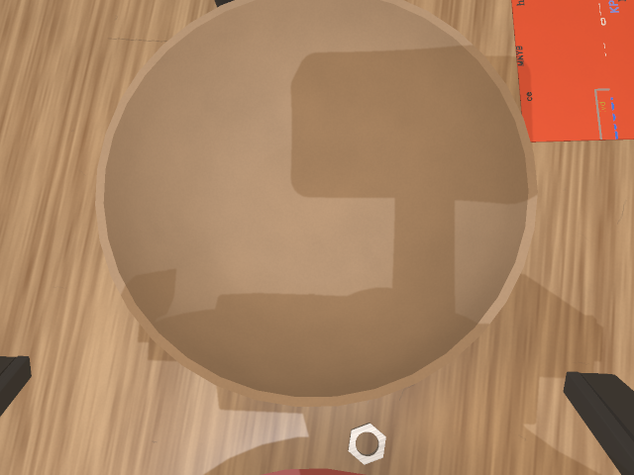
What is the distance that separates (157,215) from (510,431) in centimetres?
15.6

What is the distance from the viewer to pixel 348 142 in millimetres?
264

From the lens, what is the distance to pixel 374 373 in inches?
8.45

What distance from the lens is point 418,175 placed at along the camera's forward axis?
10.13 inches

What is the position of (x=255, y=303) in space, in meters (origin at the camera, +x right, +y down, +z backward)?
(-0.024, 0.026, -0.247)

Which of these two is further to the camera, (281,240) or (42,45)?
(42,45)

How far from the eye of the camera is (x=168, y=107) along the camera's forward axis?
24.3cm

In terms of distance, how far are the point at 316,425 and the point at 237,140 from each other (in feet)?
0.388

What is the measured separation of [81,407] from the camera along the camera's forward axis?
0.813 feet

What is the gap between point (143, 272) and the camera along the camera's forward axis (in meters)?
0.225

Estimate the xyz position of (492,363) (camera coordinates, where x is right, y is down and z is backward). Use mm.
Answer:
(67, 48, -247)

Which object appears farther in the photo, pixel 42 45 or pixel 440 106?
pixel 42 45

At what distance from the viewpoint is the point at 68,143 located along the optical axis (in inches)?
10.72

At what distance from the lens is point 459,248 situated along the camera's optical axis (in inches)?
9.42

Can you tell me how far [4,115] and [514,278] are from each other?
0.222m

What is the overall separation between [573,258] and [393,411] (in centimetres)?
9.3

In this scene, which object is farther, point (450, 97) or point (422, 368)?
point (450, 97)
